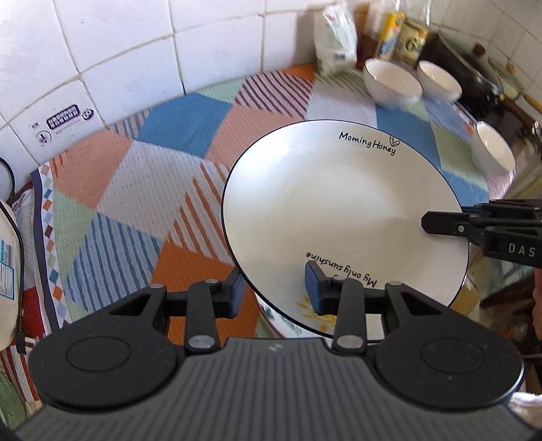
Which one is more distant from the lens: the spot at column 99, row 132 or the white plate near column 339, row 210?
The spot at column 99, row 132.
What is the depth value of the colourful patterned mat near column 142, row 190?
30cm.
Estimate the distance from the camera to the spot at column 369, row 72.
37cm.
